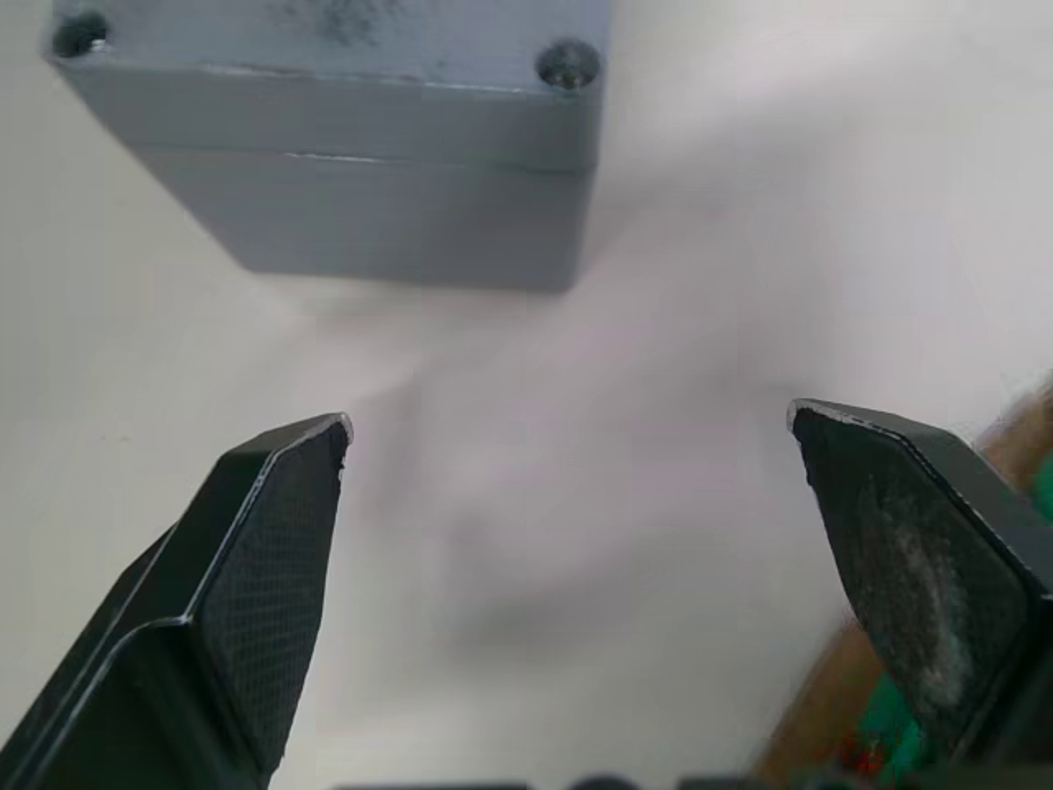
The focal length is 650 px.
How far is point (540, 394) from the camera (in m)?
0.122
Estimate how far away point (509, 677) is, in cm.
10.5
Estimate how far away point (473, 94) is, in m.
0.077
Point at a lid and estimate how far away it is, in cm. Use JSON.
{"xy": [354, 40], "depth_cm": 7.8}
